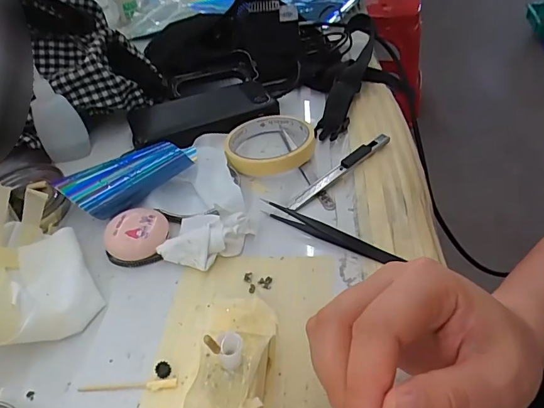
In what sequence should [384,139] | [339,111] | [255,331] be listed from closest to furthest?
[255,331] < [384,139] < [339,111]

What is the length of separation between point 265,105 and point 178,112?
0.306 ft

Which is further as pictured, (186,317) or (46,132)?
(46,132)

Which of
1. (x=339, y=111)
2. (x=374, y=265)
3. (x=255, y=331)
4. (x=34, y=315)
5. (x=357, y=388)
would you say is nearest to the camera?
(x=357, y=388)

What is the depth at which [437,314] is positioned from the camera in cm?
17.4

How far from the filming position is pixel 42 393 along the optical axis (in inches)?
9.75

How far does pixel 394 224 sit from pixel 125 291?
211 mm

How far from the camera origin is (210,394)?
207 millimetres

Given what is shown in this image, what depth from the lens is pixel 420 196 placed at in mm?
361

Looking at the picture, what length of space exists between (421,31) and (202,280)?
172.7cm

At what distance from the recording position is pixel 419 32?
174.6cm

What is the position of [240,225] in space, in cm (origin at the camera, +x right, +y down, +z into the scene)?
(-2.4, 1.6, 32.4)

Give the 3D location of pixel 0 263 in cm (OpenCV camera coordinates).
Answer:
(-18.4, 4.0, 28.1)

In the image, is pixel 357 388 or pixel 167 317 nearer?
pixel 357 388

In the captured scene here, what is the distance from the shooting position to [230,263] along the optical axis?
31.3 cm

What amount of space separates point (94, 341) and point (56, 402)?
40mm

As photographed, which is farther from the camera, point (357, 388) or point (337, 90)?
point (337, 90)

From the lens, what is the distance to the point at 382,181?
0.370 metres

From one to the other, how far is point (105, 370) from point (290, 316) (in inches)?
4.76

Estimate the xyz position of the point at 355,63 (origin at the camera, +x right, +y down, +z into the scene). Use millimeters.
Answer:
(100, -168, 497)

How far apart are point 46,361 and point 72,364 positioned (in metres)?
0.018

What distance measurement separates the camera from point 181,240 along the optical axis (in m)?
0.308

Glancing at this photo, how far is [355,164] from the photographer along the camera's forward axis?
38.1cm
